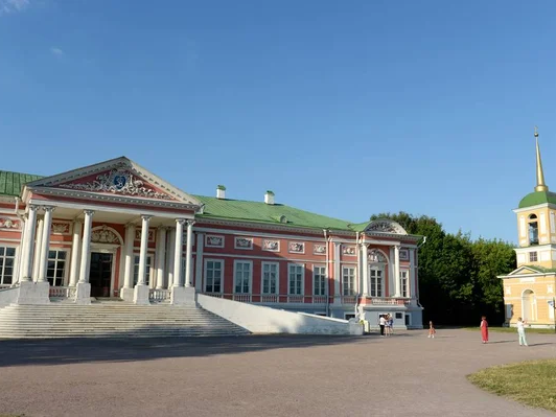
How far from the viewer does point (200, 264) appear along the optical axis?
33643mm

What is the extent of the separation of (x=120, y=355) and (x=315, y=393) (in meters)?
7.85

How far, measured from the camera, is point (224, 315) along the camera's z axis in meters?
29.1

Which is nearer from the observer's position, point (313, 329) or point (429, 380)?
point (429, 380)

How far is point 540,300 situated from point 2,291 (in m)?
41.9

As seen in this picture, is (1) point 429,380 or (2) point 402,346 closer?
(1) point 429,380

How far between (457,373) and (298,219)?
86.4 feet

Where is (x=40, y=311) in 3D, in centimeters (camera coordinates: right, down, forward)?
(-1079, 470, 2442)

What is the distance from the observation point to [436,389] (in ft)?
34.3

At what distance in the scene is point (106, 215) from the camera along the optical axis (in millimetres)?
29657

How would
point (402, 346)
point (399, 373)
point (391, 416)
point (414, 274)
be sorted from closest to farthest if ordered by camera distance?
point (391, 416)
point (399, 373)
point (402, 346)
point (414, 274)

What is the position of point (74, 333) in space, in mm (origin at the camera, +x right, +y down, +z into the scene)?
(-8649, 5339, 22882)

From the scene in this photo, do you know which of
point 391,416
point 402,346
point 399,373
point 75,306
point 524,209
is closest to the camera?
point 391,416

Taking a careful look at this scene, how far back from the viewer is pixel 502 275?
2136 inches

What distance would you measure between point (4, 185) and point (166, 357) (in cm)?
2076

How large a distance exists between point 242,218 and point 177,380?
2465 centimetres

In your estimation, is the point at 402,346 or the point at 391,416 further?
the point at 402,346

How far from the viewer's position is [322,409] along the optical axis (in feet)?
27.1

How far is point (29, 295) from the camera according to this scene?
25491mm

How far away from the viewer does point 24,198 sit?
28.6 meters

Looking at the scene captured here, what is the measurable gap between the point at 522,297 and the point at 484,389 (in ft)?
138

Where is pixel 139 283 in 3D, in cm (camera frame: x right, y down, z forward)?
(-727, 396, 2821)

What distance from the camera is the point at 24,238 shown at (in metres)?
28.6
